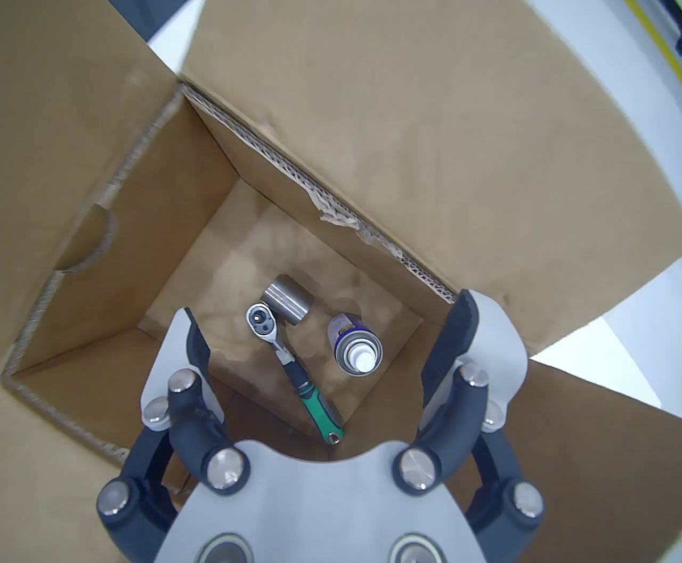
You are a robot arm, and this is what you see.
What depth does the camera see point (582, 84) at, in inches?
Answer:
Point (582, 84) is at a depth of 4.4 in.
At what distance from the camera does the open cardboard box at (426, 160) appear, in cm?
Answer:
Relative to the camera, the open cardboard box at (426, 160) sits at a depth of 14.2 cm.
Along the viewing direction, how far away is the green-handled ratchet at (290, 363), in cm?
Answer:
The estimated depth of the green-handled ratchet at (290, 363) from the camera is 30.5 cm.
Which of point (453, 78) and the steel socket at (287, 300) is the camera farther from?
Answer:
Between the steel socket at (287, 300) and point (453, 78), the one that lies farther from the camera is the steel socket at (287, 300).
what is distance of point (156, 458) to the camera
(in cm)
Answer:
Point (156, 458) has a depth from the camera of 7.3 cm.
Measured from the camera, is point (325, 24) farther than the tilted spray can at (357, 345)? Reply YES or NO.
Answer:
NO.
